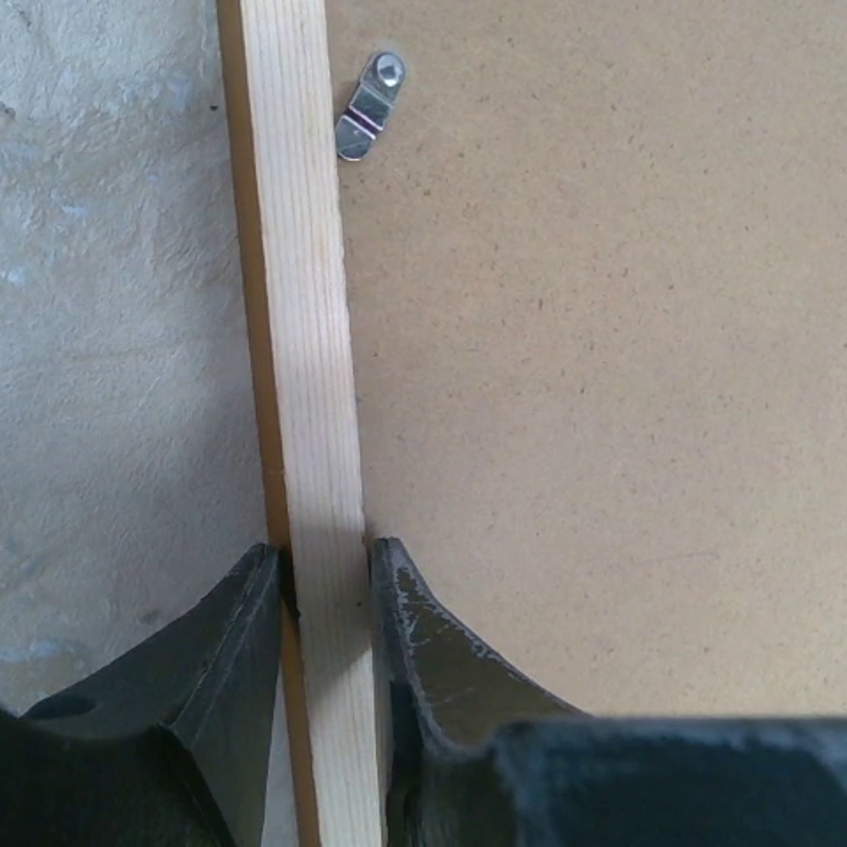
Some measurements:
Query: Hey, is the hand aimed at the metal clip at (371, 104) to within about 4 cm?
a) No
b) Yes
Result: a)
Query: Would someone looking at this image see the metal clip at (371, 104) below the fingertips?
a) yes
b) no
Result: b)
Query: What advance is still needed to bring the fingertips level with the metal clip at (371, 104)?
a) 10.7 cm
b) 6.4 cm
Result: b)
